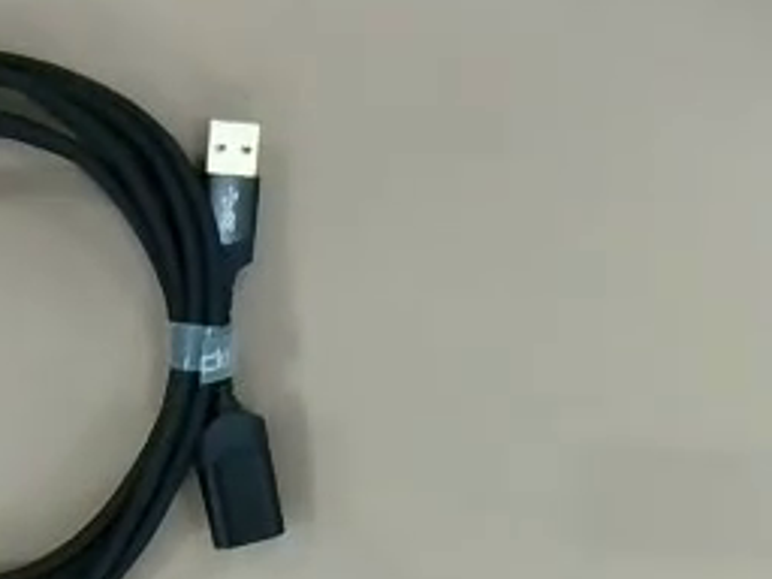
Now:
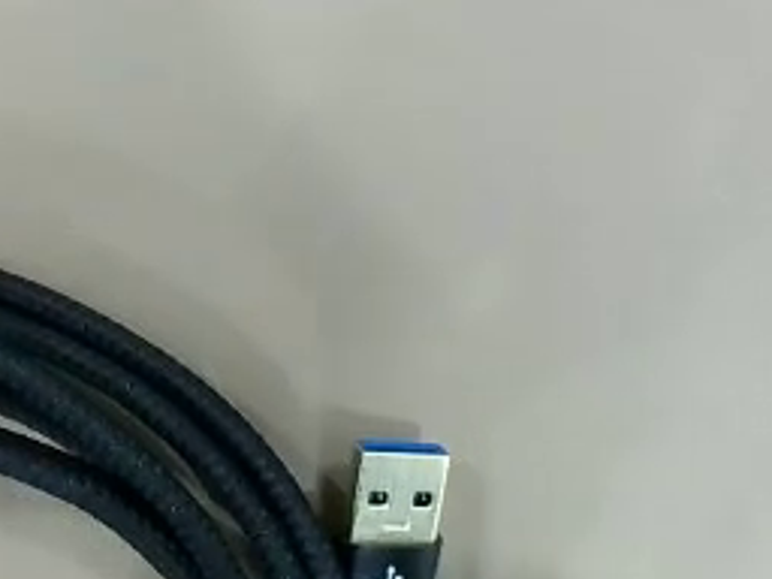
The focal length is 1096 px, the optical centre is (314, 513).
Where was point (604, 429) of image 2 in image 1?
[345, 121]
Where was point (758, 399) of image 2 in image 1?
[434, 98]
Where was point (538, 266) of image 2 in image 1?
[298, 37]
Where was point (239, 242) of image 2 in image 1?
[141, 40]
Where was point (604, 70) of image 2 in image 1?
out of view
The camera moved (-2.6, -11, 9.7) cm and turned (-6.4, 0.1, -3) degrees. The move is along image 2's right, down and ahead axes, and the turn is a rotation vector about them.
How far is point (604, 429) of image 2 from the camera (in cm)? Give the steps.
In image 1: (345, 121)
Lens distortion: too large to triangulate
Estimated depth ≈ 14.3 cm
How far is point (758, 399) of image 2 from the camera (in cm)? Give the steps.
In image 1: (434, 98)
Lens distortion: too large to triangulate
Estimated depth ≈ 14.0 cm
